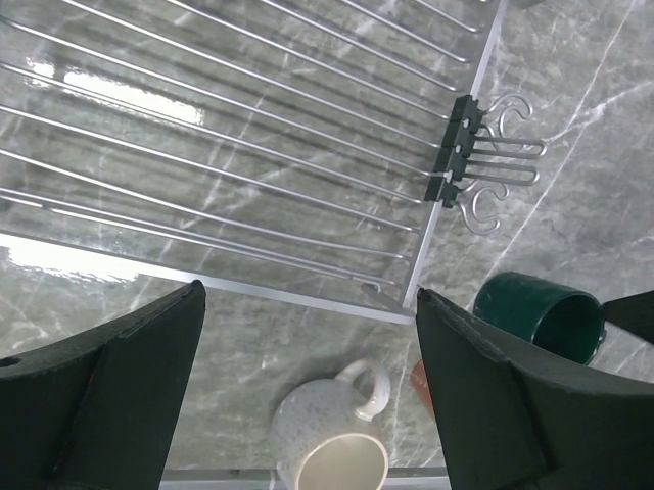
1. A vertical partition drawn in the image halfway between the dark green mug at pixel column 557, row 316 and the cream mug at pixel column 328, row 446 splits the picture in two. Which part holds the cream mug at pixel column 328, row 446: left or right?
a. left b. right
a
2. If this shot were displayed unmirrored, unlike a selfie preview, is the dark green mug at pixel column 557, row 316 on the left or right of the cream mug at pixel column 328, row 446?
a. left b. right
b
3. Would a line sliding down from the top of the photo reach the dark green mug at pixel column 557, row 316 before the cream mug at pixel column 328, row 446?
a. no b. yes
b
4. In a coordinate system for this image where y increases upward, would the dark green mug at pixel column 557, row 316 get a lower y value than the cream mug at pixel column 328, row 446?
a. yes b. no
b
